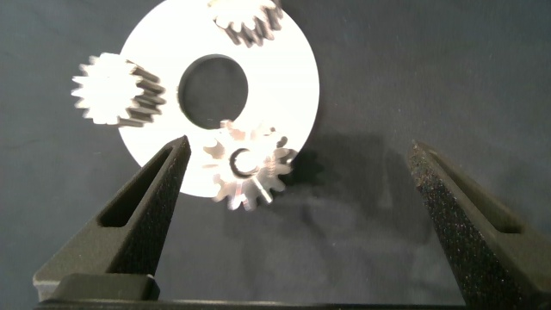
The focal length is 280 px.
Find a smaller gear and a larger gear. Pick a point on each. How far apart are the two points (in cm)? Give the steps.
Smaller gear: at (119, 90), depth: about 15.1 cm
Larger gear: at (247, 153), depth: about 14.6 cm
Difference across the image: about 7.8 cm
Depth difference = 15.1 - 14.6 = 0.5 cm
Straight-line distance = sqrt(difference across the image^2 + depth difference^2) = sqrt(7.8^2 + 0.5^2) = 7.8 cm
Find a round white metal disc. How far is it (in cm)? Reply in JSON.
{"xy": [176, 35], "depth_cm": 18.1}
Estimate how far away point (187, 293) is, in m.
0.189
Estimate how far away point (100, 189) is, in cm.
19.6
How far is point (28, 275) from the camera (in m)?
0.203
